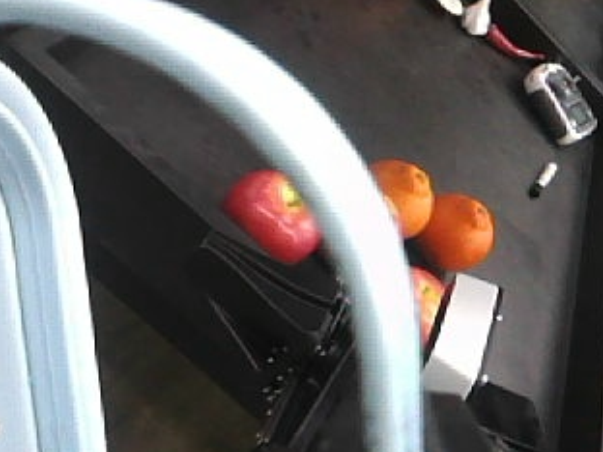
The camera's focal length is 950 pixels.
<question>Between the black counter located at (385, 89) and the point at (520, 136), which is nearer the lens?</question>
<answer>the black counter located at (385, 89)</answer>
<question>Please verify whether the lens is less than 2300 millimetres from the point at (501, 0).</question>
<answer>yes</answer>
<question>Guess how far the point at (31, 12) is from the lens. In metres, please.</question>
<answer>about 0.107 metres</answer>
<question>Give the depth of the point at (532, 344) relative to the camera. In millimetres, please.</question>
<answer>about 1175 millimetres</answer>
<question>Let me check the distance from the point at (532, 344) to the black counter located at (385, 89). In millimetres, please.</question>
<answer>about 409 millimetres</answer>
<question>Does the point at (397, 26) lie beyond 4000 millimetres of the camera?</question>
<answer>no</answer>
